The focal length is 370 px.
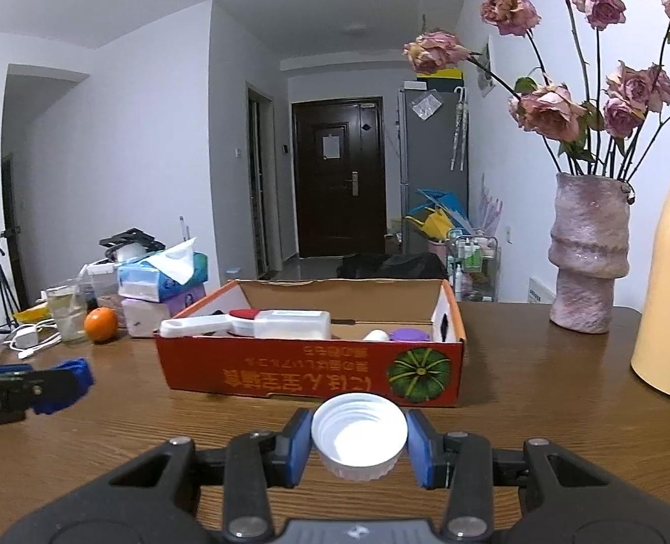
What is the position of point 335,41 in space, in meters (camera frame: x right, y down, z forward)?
(-0.047, -2.725, 3.772)

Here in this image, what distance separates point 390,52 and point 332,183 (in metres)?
1.908

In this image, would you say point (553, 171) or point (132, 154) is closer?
point (553, 171)

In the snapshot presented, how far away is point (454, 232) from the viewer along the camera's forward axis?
7.551 feet

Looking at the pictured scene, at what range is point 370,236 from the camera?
4894mm

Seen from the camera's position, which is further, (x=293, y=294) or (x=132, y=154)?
(x=132, y=154)

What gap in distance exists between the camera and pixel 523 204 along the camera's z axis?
1.537m

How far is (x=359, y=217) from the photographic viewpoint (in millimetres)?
4858

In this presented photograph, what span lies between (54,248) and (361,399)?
4.177 meters

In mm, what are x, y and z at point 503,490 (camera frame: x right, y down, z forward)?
(116, 147, 205)

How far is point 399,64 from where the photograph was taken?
4241 millimetres

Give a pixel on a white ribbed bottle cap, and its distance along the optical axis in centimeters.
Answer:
[360, 436], 12.8 centimeters

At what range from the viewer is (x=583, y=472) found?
0.063 m

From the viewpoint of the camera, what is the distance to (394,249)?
173.21 inches

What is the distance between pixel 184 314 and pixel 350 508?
31.7 centimetres

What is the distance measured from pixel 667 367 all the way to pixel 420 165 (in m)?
2.846

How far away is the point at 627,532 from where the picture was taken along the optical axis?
1.42 inches
